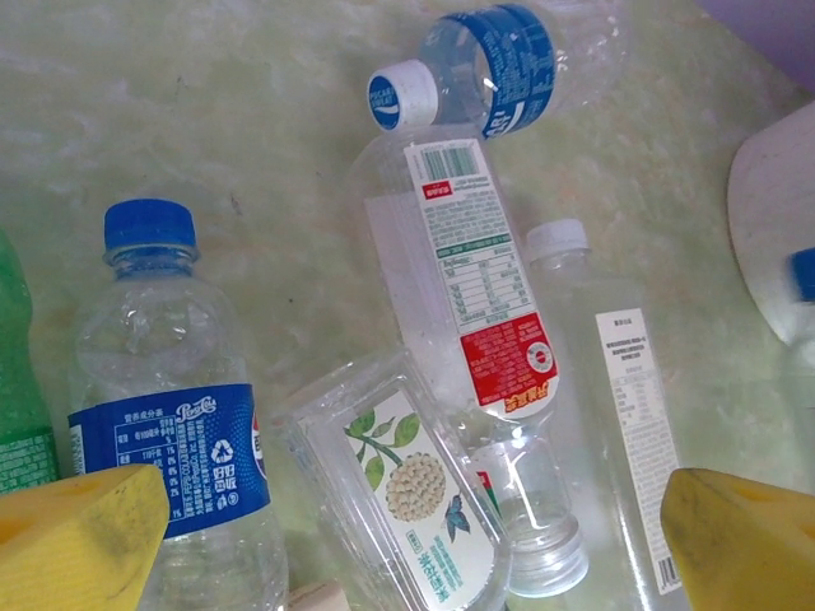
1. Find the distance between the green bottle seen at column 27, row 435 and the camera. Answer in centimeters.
Around 14.2 centimeters.
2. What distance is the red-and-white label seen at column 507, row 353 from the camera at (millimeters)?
Around 204 millimeters.
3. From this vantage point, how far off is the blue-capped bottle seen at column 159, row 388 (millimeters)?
Around 151 millimeters.
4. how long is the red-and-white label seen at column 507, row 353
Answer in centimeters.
Around 11.8 centimeters.
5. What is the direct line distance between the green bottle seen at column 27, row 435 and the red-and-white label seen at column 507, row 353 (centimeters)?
Around 16.3 centimeters.
